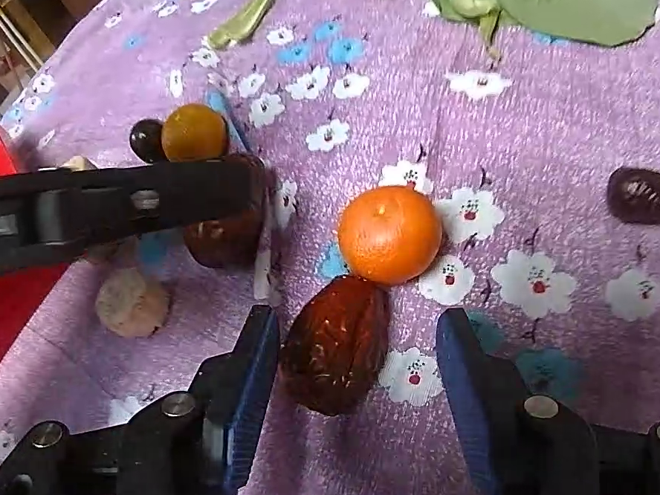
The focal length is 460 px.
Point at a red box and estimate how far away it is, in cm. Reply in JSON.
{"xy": [8, 302], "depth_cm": 19.0}
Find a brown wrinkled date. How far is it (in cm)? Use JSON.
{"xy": [334, 352], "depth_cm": 12.7}
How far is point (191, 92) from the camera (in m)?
0.260
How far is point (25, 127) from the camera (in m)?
0.353
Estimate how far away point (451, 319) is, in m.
0.112
